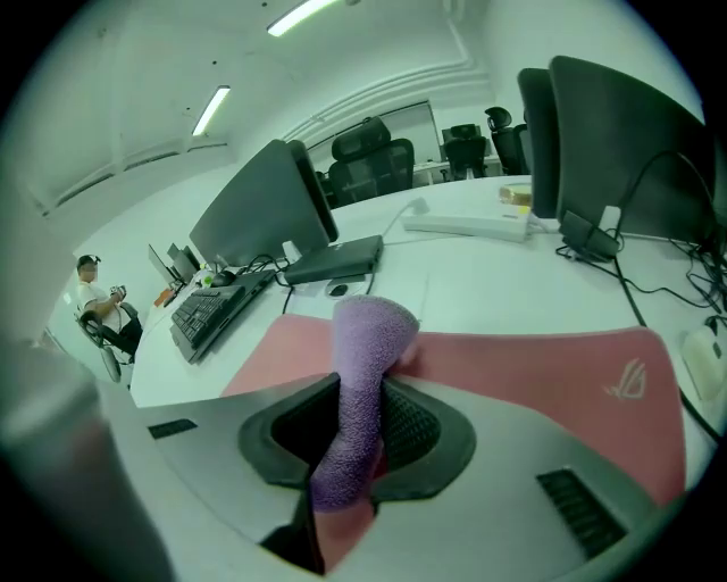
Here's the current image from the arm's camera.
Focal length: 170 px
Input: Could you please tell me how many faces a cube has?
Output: A cube has six faces.
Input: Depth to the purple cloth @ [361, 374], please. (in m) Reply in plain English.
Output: The purple cloth @ [361, 374] has a depth from the camera of 0.085 m.
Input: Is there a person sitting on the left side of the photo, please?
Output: Yes, there is.
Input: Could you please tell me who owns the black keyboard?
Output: Sorry, the photo can't show that.
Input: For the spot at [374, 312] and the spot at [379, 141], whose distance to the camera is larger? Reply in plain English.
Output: Between the spot at [379, 141] and the spot at [374, 312], the one that lies farther from the camera is the spot at [379, 141].
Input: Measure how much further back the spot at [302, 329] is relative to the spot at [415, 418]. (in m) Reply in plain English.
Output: The distance from the camera to the spot at [302, 329] minus the distance to the spot at [415, 418] comes out to 0.139 m.
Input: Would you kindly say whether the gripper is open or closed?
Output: Closed around a soft purple item.
